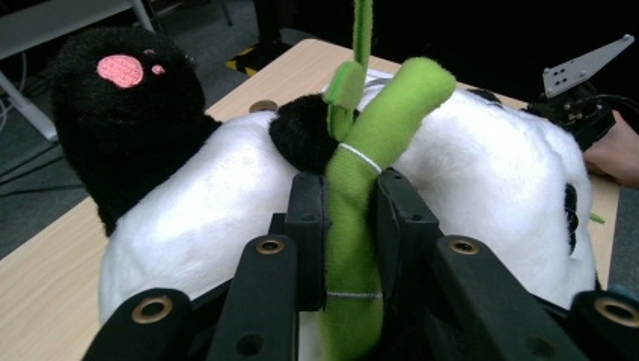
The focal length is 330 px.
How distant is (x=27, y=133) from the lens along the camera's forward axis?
149.6cm

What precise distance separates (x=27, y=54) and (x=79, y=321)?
2.116 meters

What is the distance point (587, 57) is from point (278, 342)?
19.16 inches

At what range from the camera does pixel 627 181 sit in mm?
419

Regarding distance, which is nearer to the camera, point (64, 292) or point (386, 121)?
point (386, 121)

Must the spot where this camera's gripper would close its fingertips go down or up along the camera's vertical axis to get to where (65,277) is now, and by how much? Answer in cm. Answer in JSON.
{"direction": "down", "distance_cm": 10.6}

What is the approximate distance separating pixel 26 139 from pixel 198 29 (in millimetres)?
1168

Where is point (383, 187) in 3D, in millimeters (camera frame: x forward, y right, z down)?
(88, 17, 2)

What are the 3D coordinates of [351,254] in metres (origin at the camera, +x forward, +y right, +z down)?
(0.094, 0.009, 0.021)

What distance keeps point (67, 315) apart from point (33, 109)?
1.688m

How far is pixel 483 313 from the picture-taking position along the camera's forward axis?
2.03 inches

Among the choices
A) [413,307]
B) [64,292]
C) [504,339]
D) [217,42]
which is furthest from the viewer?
[217,42]

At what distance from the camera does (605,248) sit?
1.247 ft

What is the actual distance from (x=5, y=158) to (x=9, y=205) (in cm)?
29.8

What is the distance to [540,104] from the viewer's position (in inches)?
18.39

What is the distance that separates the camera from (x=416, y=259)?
75 mm

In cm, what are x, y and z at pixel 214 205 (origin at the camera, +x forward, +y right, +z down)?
(9.1, -2.9, 0.7)

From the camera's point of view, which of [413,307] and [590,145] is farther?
[590,145]

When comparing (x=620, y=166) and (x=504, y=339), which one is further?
(x=620, y=166)

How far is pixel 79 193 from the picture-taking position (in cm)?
126.7

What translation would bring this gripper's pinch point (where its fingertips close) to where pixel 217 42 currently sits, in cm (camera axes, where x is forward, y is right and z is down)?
(188.8, -63.5, -85.7)

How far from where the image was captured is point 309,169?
0.329 ft

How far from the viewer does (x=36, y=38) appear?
5.100 feet

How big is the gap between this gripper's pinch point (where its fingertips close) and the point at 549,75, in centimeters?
42.1

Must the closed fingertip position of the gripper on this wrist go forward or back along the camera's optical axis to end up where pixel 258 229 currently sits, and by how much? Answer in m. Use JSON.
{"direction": "back", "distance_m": 0.021}

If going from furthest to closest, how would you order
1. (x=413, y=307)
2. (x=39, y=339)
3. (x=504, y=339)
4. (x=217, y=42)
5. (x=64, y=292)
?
(x=217, y=42) → (x=64, y=292) → (x=39, y=339) → (x=413, y=307) → (x=504, y=339)

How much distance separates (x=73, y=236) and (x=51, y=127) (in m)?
1.423
